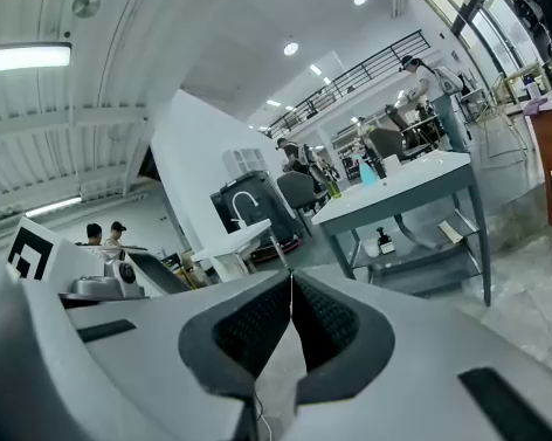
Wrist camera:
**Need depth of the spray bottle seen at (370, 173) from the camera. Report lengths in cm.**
About 86.1 cm from the camera.

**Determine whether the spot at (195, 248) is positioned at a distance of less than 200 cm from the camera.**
No.

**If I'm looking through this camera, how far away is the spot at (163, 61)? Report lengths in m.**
I'd say 1.222 m.

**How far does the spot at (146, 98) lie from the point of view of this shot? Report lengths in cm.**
That's 165.9 cm.

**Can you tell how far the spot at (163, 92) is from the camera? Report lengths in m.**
The camera is 1.629 m from the spot at (163, 92).

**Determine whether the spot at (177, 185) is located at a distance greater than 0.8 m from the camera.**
Yes.

